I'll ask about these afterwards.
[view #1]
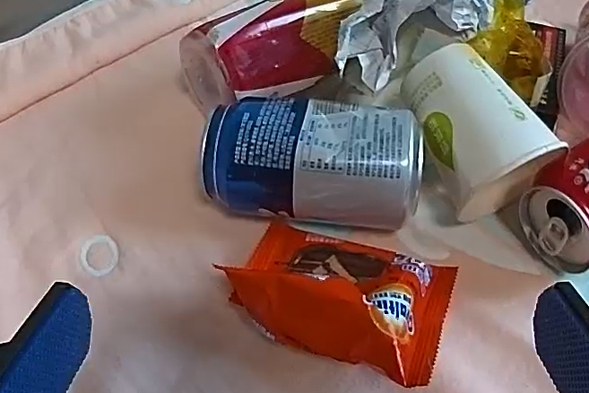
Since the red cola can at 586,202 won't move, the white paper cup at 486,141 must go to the right in the image to meet it.
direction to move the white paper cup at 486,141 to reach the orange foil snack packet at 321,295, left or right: left
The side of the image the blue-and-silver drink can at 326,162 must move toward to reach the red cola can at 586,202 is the right.
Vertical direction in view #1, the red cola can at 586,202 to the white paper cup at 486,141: up.
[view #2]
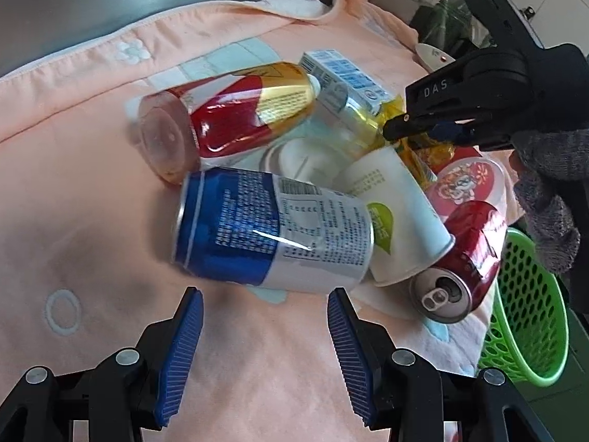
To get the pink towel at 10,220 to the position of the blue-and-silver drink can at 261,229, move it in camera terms 17.4 centimetres to the right, 0.4 centimetres down and 1.0 centimetres back.
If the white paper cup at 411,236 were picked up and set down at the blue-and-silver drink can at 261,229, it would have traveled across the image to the left.
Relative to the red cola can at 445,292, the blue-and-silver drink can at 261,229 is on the left in the image.
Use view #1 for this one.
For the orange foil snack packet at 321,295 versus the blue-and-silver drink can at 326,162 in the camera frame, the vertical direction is down.
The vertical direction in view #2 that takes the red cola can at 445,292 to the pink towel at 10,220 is up.
